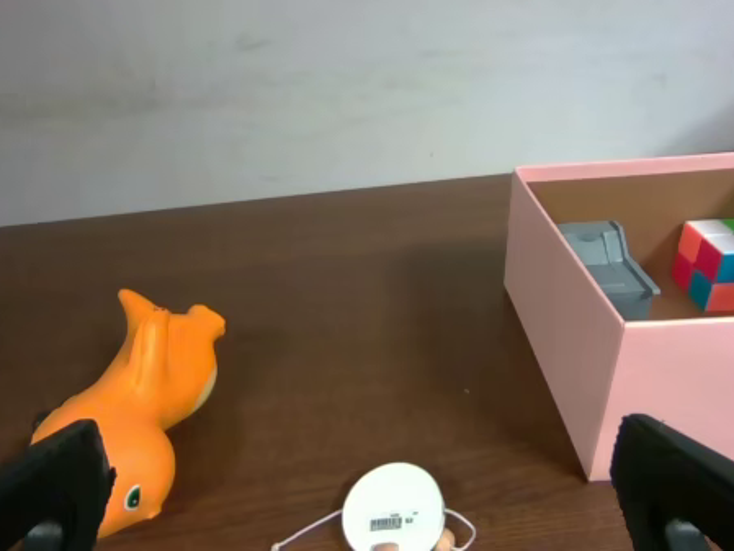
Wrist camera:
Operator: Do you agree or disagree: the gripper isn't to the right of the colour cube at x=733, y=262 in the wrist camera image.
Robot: agree
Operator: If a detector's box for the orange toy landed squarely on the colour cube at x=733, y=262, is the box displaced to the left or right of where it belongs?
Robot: right
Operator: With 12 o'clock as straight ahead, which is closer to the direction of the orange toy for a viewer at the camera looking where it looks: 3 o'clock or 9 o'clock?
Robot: 9 o'clock
